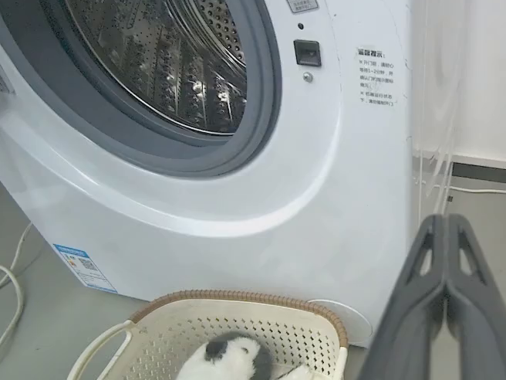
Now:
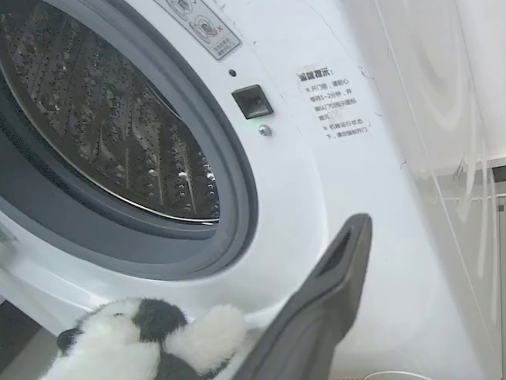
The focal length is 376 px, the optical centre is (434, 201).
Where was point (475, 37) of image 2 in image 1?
[474, 46]
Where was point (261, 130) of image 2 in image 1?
[304, 75]
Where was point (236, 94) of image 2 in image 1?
[296, 42]
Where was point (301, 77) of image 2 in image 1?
[359, 51]
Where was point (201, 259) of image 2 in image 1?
[198, 163]
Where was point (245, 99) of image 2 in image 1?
[301, 48]
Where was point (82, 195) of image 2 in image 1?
[87, 71]
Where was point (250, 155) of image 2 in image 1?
[284, 91]
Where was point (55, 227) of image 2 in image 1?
[59, 93]
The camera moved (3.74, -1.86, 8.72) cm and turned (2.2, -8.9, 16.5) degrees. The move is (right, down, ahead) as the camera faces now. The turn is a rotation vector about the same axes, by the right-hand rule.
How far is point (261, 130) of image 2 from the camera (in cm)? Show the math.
Same point in image 1: (304, 75)
Lens distortion: small
With the camera's turn undone = (304, 75) rotated by (-2.2, 8.9, -16.5) degrees = (340, 128)
Shift in x = 340 - 261 = 79 px
Pixels from centre = 340 - 434 = -94 px
Depth = (focal length * move right - pixels from centre * move ahead) / shift = (376 * 3.74 - (-94) * 8.72) / 79 = (1406.24 - (-819.68)) / 79 = 2225.92 / 79 = 28.2 cm
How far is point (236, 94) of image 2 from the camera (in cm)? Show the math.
Same point in image 1: (296, 42)
Lens distortion: small
With the camera's turn undone = (296, 42) rotated by (-2.2, 8.9, -16.5) degrees = (325, 101)
Shift in x = 325 - 236 = 89 px
Pixels from centre = 325 - 434 = -109 px
Depth = (focal length * move right - pixels from centre * move ahead) / shift = (376 * 3.74 - (-109) * 8.72) / 89 = (1406.24 - (-950.48)) / 89 = 2356.72 / 89 = 26.5 cm
